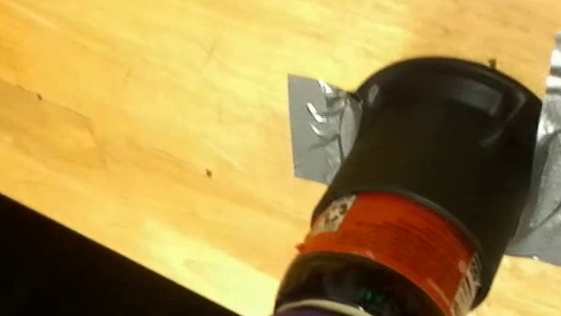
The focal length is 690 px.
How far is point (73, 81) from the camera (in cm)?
45.1
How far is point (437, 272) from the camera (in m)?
0.26
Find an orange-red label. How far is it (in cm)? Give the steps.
Location: (376, 227)
Edges: (323, 210), (476, 288)
Size in the image = sqrt((476 - 323)^2 + (288 - 210)^2) = 172 px
True size ≈ 6.8 cm
Distance from the camera = focal length * true size / size in the image = 690 * 6.8 / 172 = 27.3 cm
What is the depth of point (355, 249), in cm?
26.2
